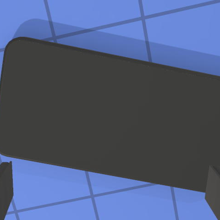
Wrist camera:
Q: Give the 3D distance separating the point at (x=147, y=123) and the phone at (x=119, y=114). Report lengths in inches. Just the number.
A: 0.7
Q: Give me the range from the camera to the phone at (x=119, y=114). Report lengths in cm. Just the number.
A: 20.1
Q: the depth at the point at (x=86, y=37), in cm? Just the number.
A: 19.6
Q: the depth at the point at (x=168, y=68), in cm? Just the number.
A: 19.6
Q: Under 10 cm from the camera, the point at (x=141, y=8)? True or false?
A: False.
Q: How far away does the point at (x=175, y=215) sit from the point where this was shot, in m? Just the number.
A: 0.230
